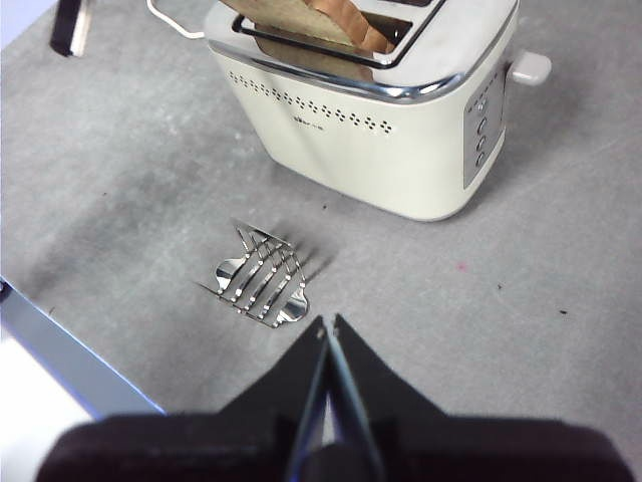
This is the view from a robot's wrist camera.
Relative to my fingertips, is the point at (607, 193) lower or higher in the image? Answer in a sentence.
In the image, the point at (607, 193) appears higher than the fingertips.
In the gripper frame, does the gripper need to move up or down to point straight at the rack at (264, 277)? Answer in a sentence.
Move down.
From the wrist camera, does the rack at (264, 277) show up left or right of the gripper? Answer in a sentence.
For the rack at (264, 277), it's left.
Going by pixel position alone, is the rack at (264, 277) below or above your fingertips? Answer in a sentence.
In the picture, the rack at (264, 277) is above the fingertips.
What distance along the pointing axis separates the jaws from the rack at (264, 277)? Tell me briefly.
Looks like 32.0 cm.
